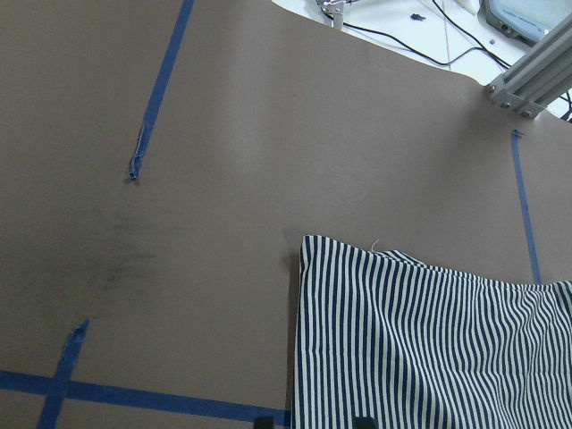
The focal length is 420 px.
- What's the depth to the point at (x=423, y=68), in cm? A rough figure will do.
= 49
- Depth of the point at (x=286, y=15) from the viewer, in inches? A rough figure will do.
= 18
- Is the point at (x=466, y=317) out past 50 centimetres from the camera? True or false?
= False
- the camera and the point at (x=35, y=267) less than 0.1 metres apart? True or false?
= False
